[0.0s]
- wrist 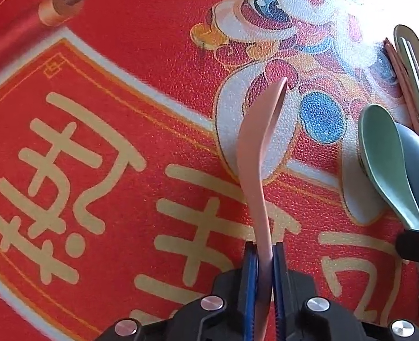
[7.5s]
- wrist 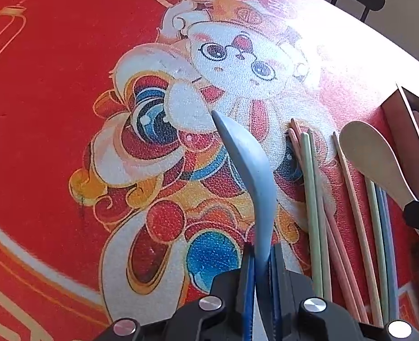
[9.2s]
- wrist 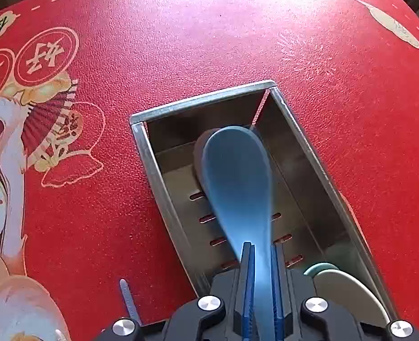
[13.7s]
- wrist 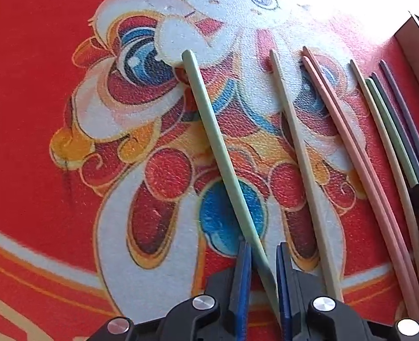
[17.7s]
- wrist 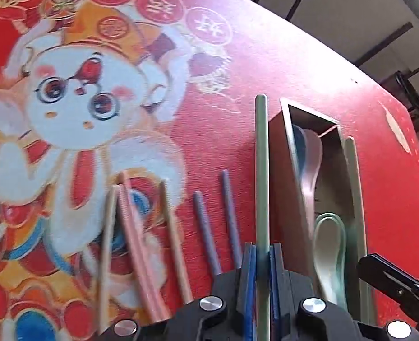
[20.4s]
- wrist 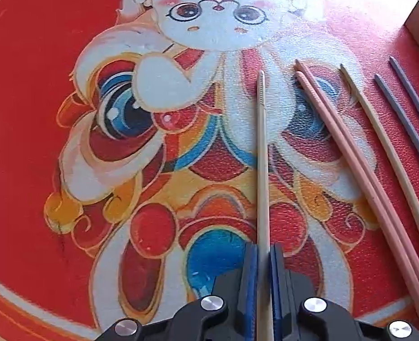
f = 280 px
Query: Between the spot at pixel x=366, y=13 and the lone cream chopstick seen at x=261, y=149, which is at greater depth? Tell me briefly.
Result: The spot at pixel x=366, y=13 sits farther back.
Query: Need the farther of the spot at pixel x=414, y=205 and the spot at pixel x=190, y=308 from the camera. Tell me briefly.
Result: the spot at pixel x=414, y=205
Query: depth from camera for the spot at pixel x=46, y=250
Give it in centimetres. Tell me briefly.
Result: It's 13 centimeters away.
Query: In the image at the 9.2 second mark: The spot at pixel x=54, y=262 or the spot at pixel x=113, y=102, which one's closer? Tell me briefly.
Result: The spot at pixel x=54, y=262, by the look of it.
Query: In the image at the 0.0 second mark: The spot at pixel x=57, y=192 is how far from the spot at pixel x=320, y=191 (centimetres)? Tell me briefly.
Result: ~14 centimeters
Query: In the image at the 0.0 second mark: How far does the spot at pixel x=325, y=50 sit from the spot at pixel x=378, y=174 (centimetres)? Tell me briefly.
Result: 11 centimeters or so.
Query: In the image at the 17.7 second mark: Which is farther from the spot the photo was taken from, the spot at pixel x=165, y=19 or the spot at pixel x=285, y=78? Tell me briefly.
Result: Farther: the spot at pixel x=285, y=78
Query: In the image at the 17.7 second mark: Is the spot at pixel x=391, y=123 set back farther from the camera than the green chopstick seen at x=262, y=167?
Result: Yes
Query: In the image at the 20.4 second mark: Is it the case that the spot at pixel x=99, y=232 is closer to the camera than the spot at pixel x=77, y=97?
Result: Yes
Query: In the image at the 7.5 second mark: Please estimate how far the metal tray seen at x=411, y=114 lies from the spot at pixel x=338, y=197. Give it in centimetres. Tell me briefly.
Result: About 16 centimeters, straight-line.
